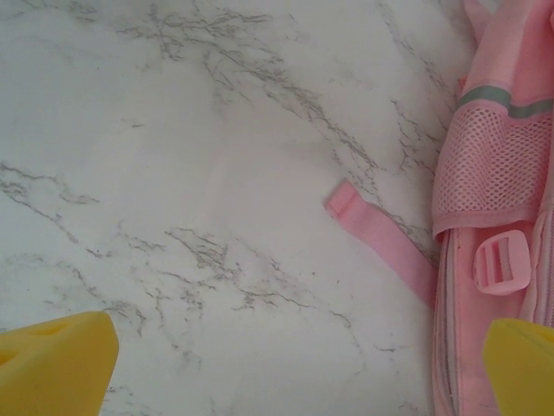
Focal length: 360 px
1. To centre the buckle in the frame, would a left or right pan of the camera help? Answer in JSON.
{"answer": "right"}
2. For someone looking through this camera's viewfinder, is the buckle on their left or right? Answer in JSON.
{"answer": "right"}
